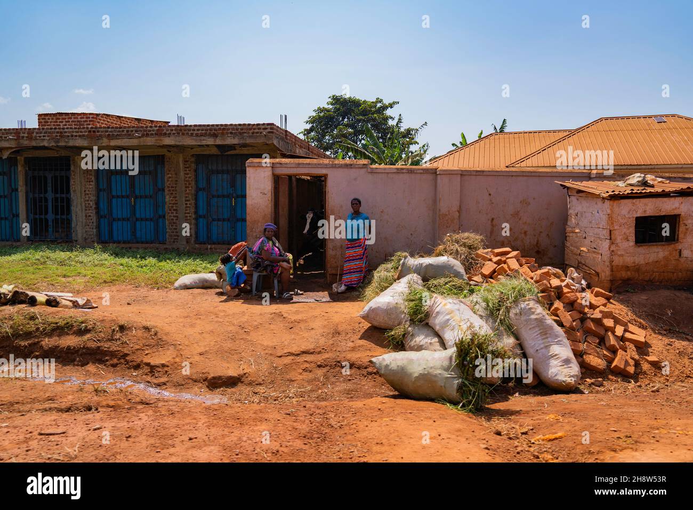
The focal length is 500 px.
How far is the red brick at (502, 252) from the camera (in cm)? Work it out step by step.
Endpoints: (493, 252), (512, 251)
Physical size ≈ 29.6 cm
Size in the image = √((512 - 493)² + (252 - 251)²) = 19 px
Depth = focal length × physical size / size in the image = 500 × 29.6 / 19 = 778.9 cm
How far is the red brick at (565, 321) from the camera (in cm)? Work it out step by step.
Endpoints: (559, 309), (573, 330)
Physical size ≈ 30.9 cm
Size in the image = √((573 - 559)² + (330 - 309)²) = 25 px
Depth = focal length × physical size / size in the image = 500 × 30.9 / 25 = 618.0 cm
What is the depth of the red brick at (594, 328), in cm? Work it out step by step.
Endpoints: (583, 322), (604, 335)
Physical size ≈ 30.6 cm
Size in the image = √((604 - 583)² + (335 - 322)²) = 25 px
Depth = focal length × physical size / size in the image = 500 × 30.6 / 25 = 612.0 cm
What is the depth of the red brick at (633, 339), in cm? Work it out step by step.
Endpoints: (622, 335), (645, 343)
Physical size ≈ 30.8 cm
Size in the image = √((645 - 622)² + (343 - 335)²) = 24 px
Depth = focal length × physical size / size in the image = 500 × 30.8 / 24 = 641.7 cm
